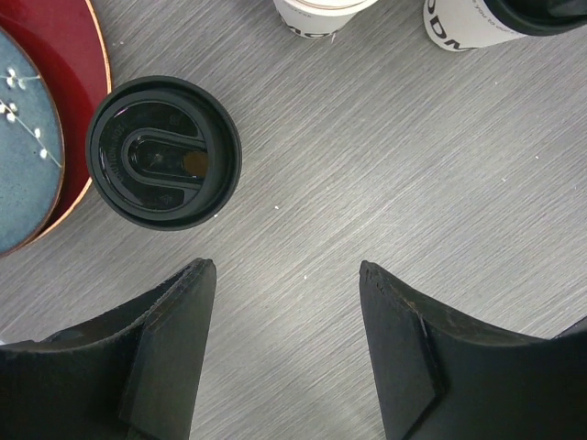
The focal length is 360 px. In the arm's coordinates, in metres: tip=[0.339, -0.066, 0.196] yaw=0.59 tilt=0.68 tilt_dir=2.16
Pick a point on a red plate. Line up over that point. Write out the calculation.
Red plate: pixel (92, 64)
Spot straight below the gripper: (287, 201)
Gap right in the picture ≈ -0.159 m
Gap up in the picture ≈ 0.115 m
Picture right, in the arm's axes = (cos(yaw), sin(yaw)) = (cos(0.59), sin(0.59)) = (0.831, 0.556)
Picture up, in the arm's axes = (-sin(yaw), cos(yaw)) = (-0.556, 0.831)
Move = gap right · picture right + gap up · picture up = -0.159 · (0.831, 0.556) + 0.115 · (-0.556, 0.831) = (-0.196, 0.007) m
New position = tip + move = (0.339, -0.066) + (-0.196, 0.007) = (0.143, -0.059) m
Length of the move = √((-0.196)² + 0.007²) = 0.196 m
Lined up before the move (within 0.02 m)? 0.196 ≥ 0.02, so no
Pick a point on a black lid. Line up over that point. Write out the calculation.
Black lid: pixel (163, 151)
Spot straight below the gripper: (287, 201)
Gap right in the picture ≈ -0.068 m
Gap up in the picture ≈ 0.046 m
Picture right, in the arm's axes = (cos(yaw), sin(yaw)) = (cos(0.59), sin(0.59)) = (0.831, 0.556)
Picture up, in the arm's axes = (-sin(yaw), cos(yaw)) = (-0.556, 0.831)
Move = gap right · picture right + gap up · picture up = -0.068 · (0.831, 0.556) + 0.046 · (-0.556, 0.831) = (-0.082, 0.000) m
New position = tip + move = (0.339, -0.066) + (-0.082, 0.000) = (0.257, -0.066) m
Length of the move = √((-0.082)² + 0.000²) = 0.082 m
Lined up before the move (within 0.02 m)? 0.082 ≥ 0.02, so no
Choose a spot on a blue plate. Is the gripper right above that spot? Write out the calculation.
Blue plate: pixel (23, 137)
Spot straight below the gripper: (287, 201)
Gap right in the picture ≈ -0.218 m
Gap up in the picture ≈ 0.056 m
Picture right, in the arm's axes = (cos(yaw), sin(yaw)) = (cos(0.59), sin(0.59)) = (0.831, 0.556)
Picture up, in the arm's axes = (-sin(yaw), cos(yaw)) = (-0.556, 0.831)
Move = gap right · picture right + gap up · picture up = -0.218 · (0.831, 0.556) + 0.056 · (-0.556, 0.831) = (-0.212, -0.075) m
New position = tip + move = (0.339, -0.066) + (-0.212, -0.075) = (0.127, -0.141) m
Length of the move = √((-0.212)² + (-0.075)²) = 0.225 m
Lined up (within 0.02 m)? 0.225 ≥ 0.02, so no
